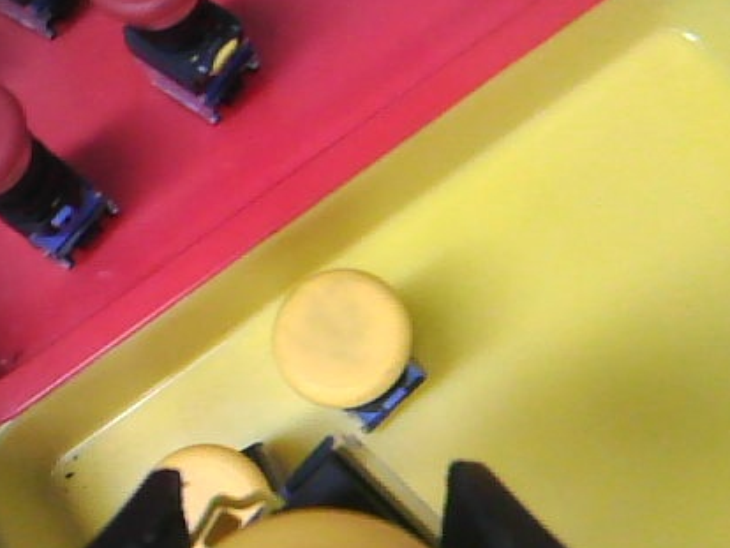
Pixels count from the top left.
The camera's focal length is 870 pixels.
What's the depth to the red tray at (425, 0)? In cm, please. 33.8 centimetres
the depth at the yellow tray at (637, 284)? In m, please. 0.304 metres
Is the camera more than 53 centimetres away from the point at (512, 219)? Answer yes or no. No
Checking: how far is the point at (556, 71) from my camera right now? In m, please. 0.312 metres
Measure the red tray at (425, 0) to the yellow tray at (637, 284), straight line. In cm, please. 13.3 centimetres
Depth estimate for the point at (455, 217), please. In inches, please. 12.4 inches
